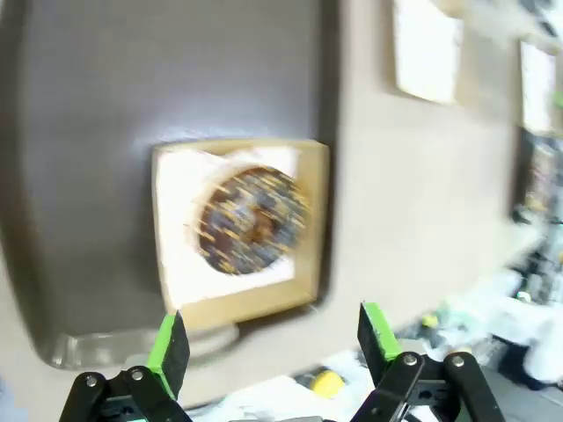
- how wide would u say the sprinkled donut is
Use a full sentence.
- The estimated width of the sprinkled donut is 9.1 cm.
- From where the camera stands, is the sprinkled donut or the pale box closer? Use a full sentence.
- Of the sprinkled donut and the pale box, the camera is closer to the sprinkled donut.
